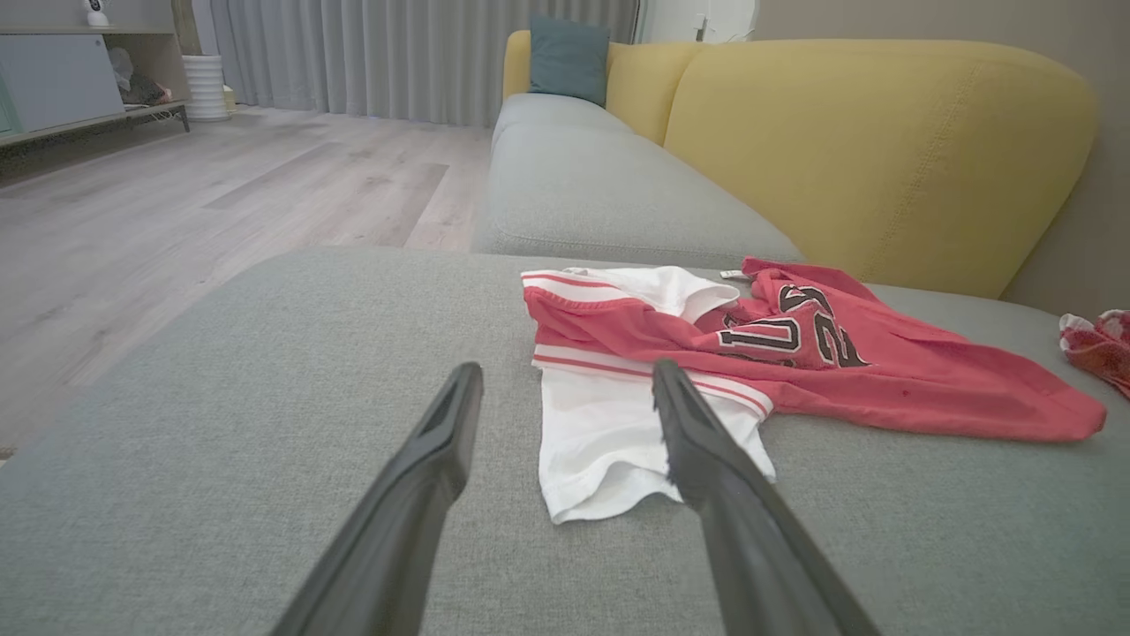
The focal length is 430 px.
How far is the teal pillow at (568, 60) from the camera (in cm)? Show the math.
Physical span ~ 42.9 cm
Edge pixels: (531, 58), (606, 63)
Apparent span = sqrt((606 - 531)**2 + (63 - 58)**2) = 75 px
Depth = focal length * physical span / apparent span = 430 * 42.9 / 75 = 246.0 cm
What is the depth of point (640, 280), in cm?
32.3
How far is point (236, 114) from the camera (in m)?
2.87
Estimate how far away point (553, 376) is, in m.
0.29
